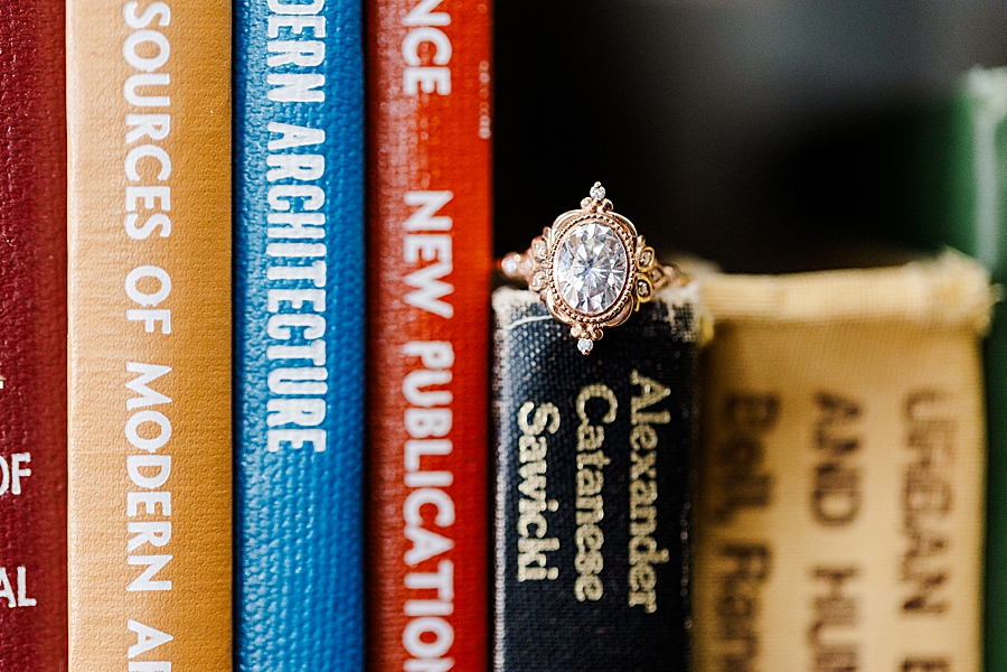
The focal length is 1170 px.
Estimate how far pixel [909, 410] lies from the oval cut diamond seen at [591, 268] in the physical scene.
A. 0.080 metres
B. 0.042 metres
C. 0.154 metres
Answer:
B.
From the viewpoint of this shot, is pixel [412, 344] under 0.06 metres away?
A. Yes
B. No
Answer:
B.
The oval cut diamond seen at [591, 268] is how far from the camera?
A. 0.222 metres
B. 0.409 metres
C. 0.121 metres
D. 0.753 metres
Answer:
C.
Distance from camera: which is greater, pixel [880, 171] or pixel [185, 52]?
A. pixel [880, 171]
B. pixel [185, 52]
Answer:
A.
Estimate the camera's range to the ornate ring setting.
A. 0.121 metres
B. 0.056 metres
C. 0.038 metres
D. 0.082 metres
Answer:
A.
